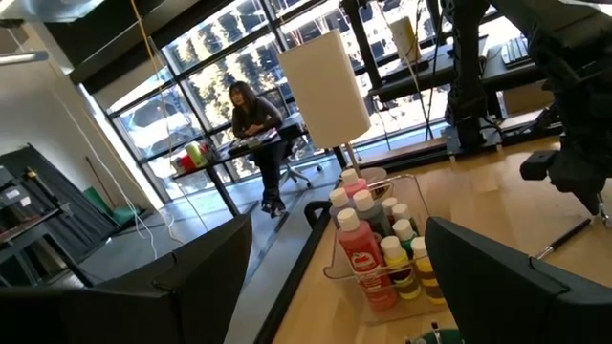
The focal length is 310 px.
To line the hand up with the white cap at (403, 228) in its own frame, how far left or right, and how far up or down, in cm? 13.1 right / 18.1 down
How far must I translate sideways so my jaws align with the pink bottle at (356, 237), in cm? 5.5 right
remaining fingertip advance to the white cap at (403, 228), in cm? 31.6
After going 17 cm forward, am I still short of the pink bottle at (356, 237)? Yes.
